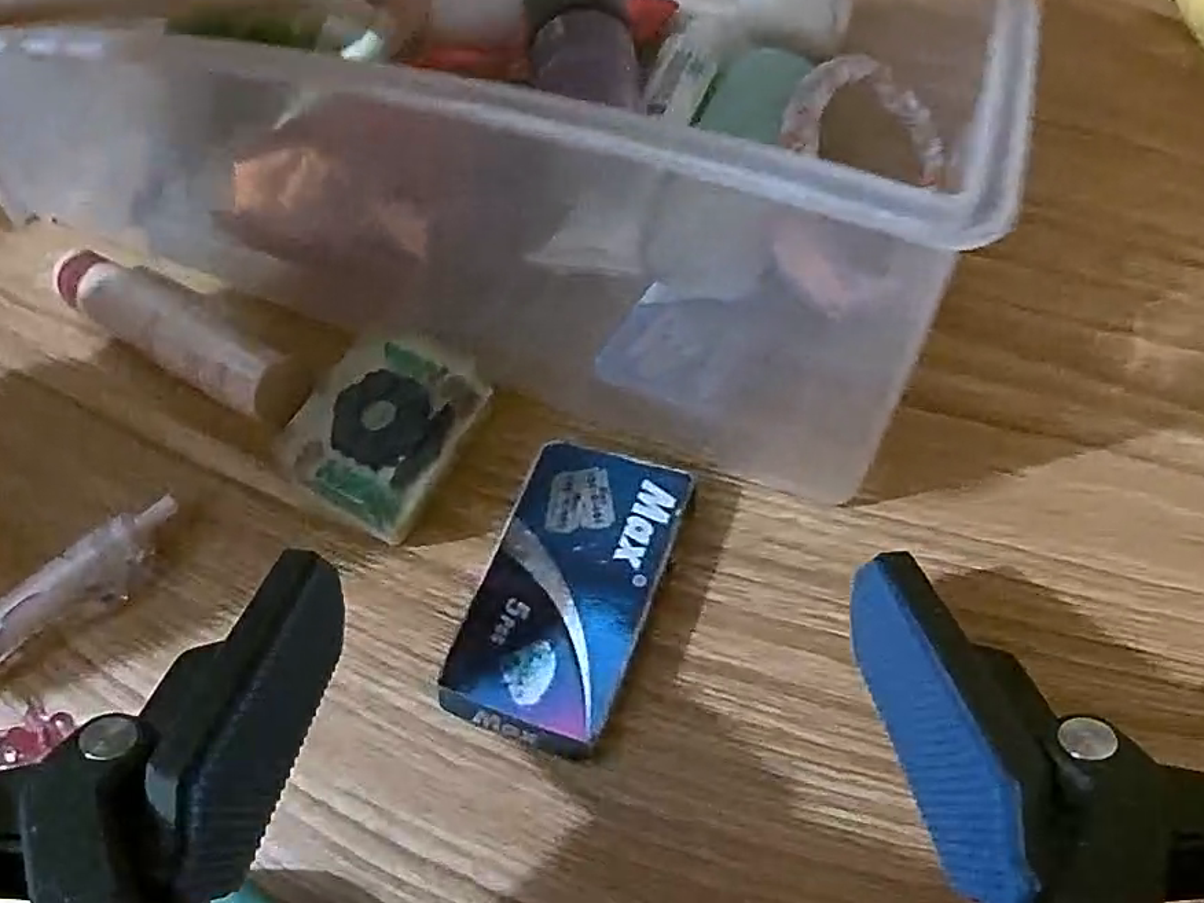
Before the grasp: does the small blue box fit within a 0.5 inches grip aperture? no
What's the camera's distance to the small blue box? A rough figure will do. About 5 inches from the camera.
